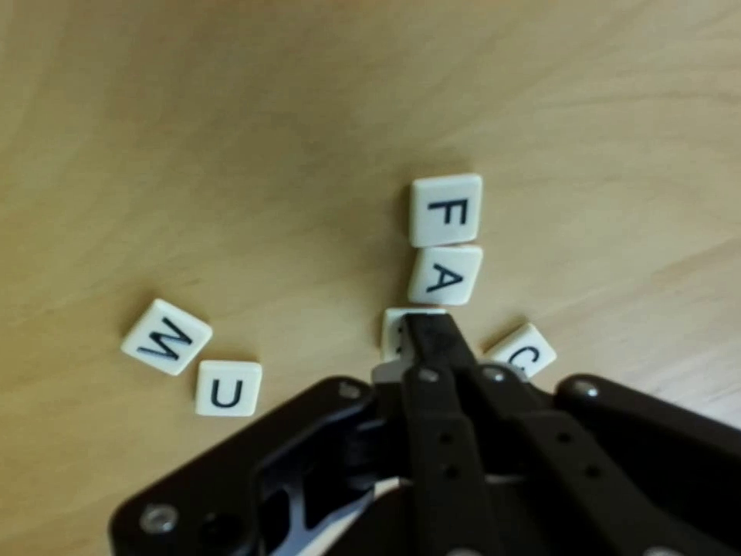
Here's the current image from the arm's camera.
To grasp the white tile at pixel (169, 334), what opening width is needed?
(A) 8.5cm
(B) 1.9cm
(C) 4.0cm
B
